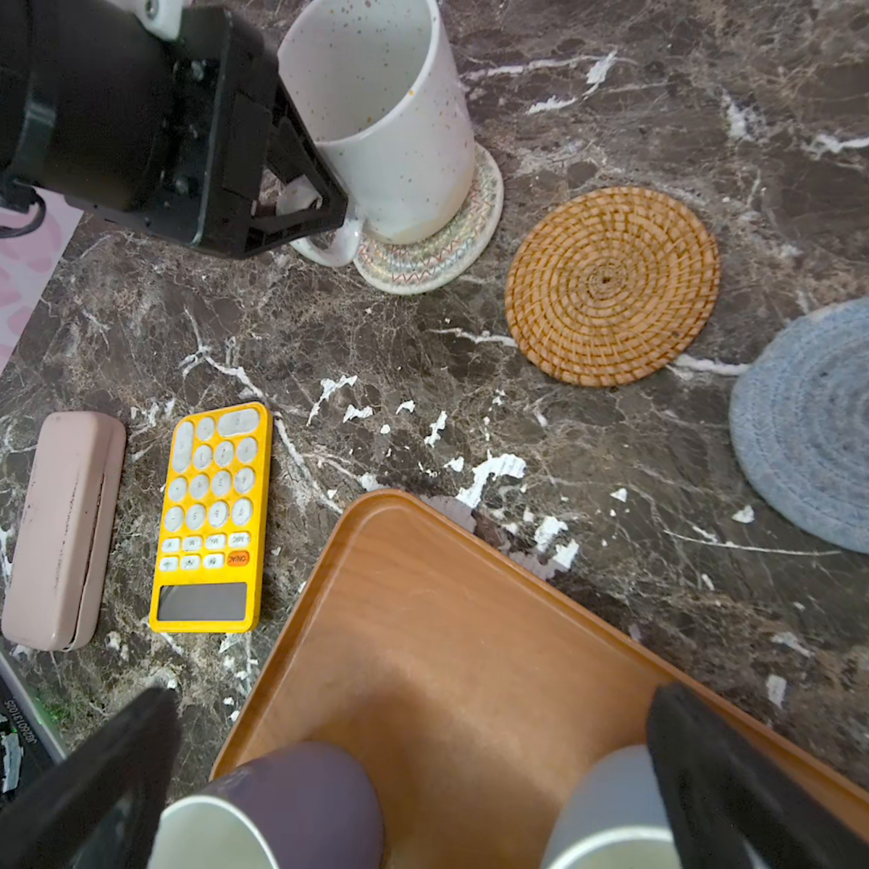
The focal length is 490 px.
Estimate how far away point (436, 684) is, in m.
0.258
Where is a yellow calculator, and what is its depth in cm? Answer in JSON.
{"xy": [208, 568], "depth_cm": 31.5}
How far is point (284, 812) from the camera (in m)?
0.204
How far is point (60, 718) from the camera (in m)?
0.364
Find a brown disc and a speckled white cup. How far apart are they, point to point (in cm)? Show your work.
Brown disc: at (613, 269), depth ≈ 26.2 cm
Speckled white cup: at (367, 67), depth ≈ 27.3 cm
Difference in the image plane ≈ 17.2 cm
Depth difference = 27.3 - 26.2 = 1.1 cm
Distance = √(difference in the image plane² + depth difference²) = √(17.2² + 1.1²) = 17.2 cm
